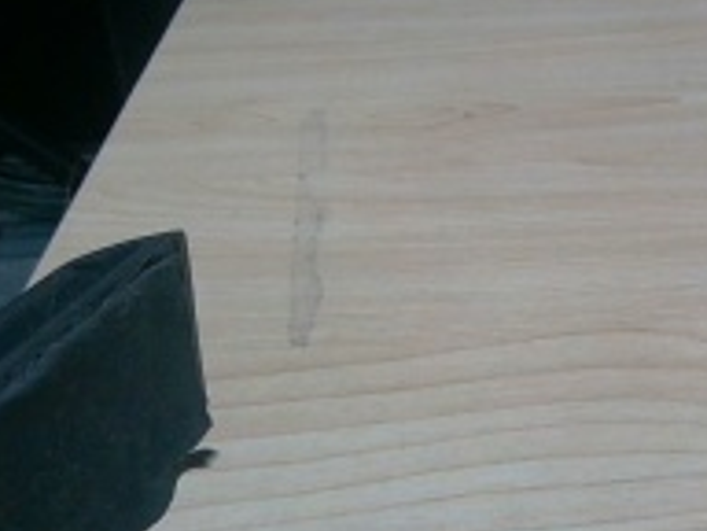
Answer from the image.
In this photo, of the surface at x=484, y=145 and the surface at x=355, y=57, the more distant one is the surface at x=355, y=57.
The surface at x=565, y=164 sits 0.294m from the camera.
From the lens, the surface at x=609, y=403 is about 0.193m away.
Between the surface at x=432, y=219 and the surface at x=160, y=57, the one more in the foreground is the surface at x=432, y=219.
